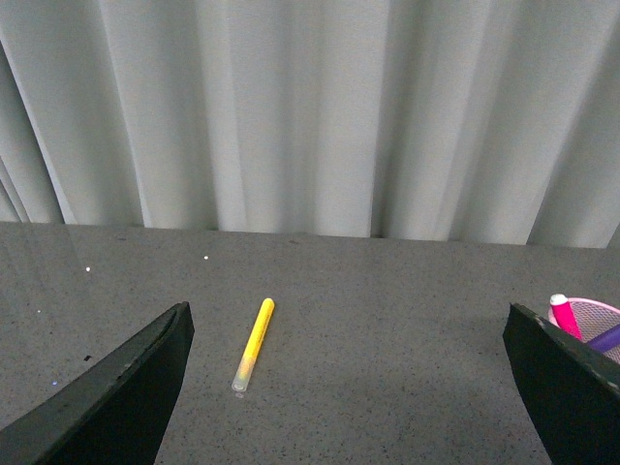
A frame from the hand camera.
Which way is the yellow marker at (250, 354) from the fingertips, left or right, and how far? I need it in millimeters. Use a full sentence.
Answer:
I need to move sideways to line up with the yellow marker at (250, 354), and the move is 74 mm to the left.
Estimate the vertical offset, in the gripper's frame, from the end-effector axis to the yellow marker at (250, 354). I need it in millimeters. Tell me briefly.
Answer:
It's 255 mm down.
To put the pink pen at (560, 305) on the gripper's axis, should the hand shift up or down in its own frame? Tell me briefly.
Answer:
Move the gripper down.
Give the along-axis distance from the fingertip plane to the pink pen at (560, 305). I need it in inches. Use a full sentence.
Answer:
Moving straight along its axis, the tool tip reaches the level of the pink pen at (560, 305) after 8.9 in.
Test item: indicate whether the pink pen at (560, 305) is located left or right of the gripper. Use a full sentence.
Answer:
To line up with the pink pen at (560, 305), the gripper must shift right.
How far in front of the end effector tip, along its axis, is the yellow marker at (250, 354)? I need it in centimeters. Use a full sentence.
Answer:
The along-axis distance from the fingertips to the yellow marker at (250, 354) works out to 22.9 cm.
